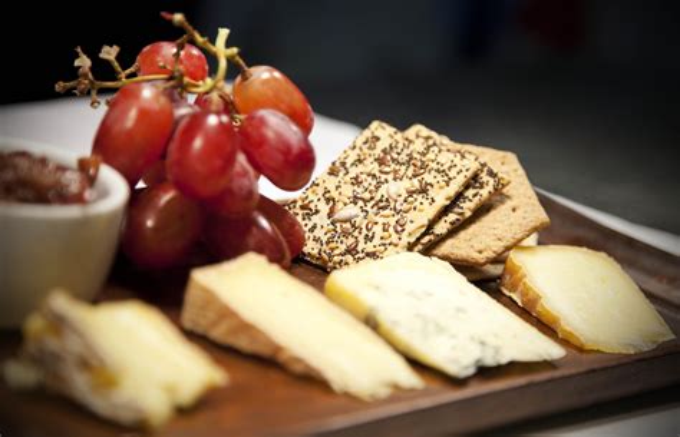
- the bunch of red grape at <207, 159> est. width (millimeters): 74
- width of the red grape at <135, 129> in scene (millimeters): 19
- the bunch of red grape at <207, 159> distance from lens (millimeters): 467
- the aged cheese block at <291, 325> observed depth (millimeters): 452
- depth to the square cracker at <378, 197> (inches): 21.9
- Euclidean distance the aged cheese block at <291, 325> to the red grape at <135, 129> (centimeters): 7.6
